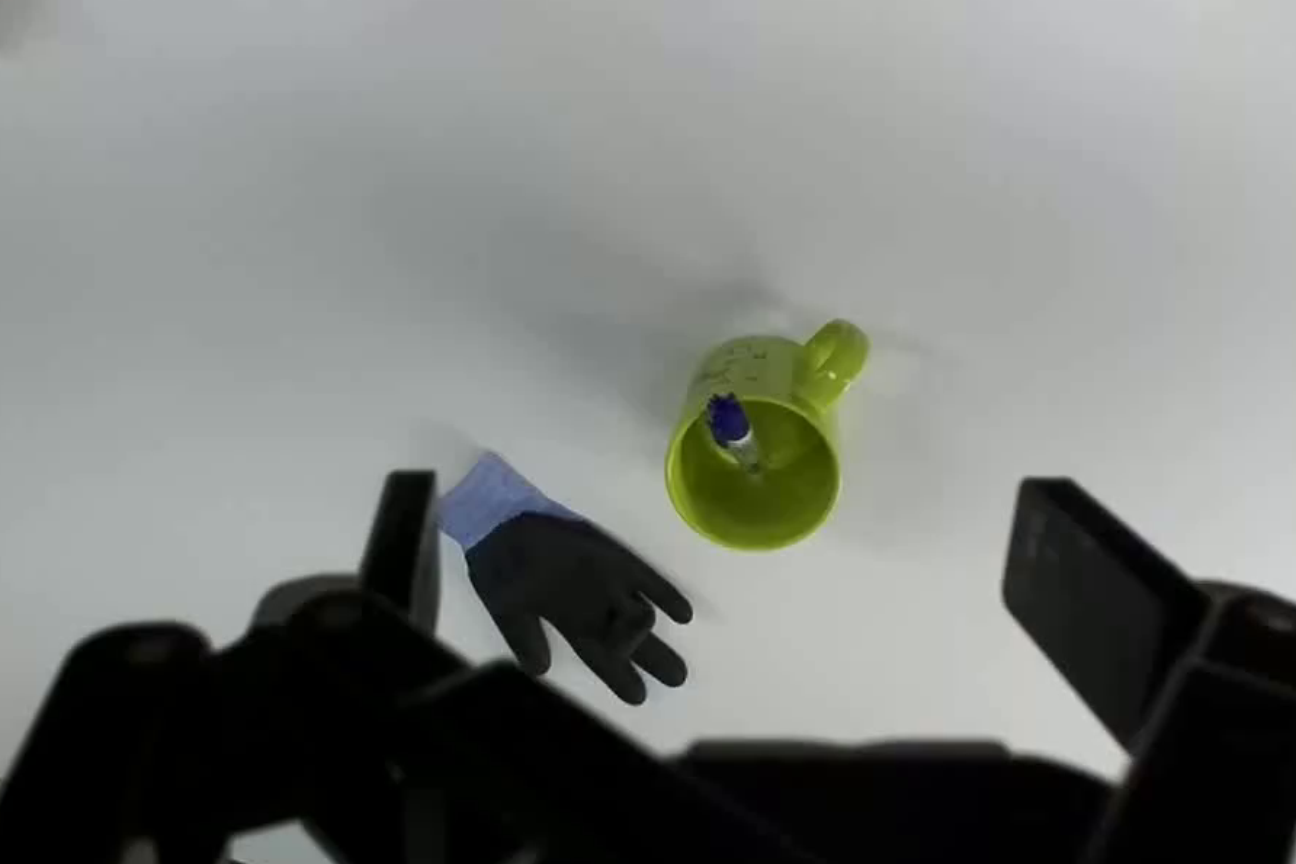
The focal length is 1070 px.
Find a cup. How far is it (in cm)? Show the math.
Pixel: (753, 510)
Edge pixels: (737, 547), (781, 337)
Apparent span = √((781 - 737)² + (547 - 337)²) = 215 px
Actual span ≈ 11.8 cm
Distance = focal length × actual span / apparent span = 1070 × 11.8 / 215 = 58.7 cm
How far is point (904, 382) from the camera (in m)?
0.589
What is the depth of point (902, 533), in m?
0.622
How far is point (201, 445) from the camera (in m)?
0.726
